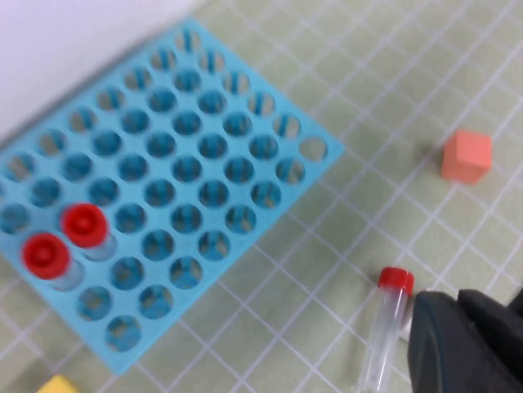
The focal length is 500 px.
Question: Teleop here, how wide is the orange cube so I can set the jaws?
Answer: 4.8 cm

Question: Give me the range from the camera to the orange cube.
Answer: 49.9 cm

